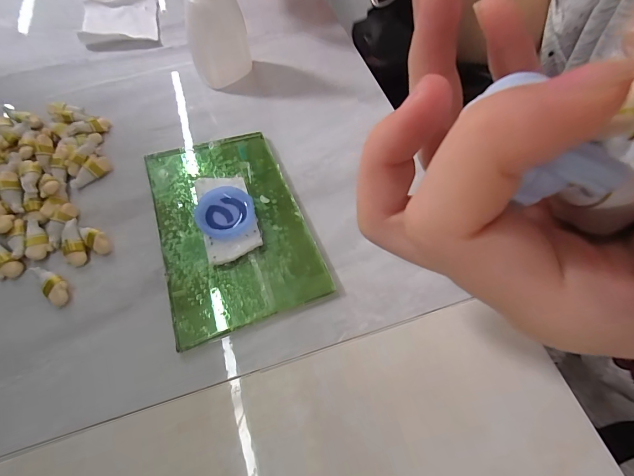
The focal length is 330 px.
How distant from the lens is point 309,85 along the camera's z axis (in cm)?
21.7

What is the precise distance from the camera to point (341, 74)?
0.222 m

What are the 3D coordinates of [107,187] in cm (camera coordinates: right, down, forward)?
(-10.8, -2.6, 17.2)

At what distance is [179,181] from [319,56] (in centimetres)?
13.7

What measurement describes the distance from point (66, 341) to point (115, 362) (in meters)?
0.023

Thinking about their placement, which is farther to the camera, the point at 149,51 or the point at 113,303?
the point at 149,51

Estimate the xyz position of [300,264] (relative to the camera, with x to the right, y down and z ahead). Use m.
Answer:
(-0.008, 0.012, 0.151)

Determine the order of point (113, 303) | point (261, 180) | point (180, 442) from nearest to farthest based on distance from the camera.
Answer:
point (180, 442) < point (113, 303) < point (261, 180)

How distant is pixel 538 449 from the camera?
0.122 meters

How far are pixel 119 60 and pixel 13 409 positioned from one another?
206 millimetres

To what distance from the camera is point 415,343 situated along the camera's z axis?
5.56 inches

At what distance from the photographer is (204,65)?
197mm

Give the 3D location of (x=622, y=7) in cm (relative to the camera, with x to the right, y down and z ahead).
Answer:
(18.6, -14.1, 20.3)

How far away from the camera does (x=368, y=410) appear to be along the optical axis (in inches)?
5.08

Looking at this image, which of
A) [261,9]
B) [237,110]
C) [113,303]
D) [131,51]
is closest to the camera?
[113,303]

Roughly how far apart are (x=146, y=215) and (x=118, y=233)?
0.015 m

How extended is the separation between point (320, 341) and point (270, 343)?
0.069 ft

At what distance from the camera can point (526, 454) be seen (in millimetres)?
121

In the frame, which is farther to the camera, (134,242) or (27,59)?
(27,59)

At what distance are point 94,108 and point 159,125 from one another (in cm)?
4.0

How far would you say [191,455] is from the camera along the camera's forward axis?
0.119 metres

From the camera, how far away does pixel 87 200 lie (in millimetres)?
167

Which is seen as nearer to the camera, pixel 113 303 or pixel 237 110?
pixel 113 303
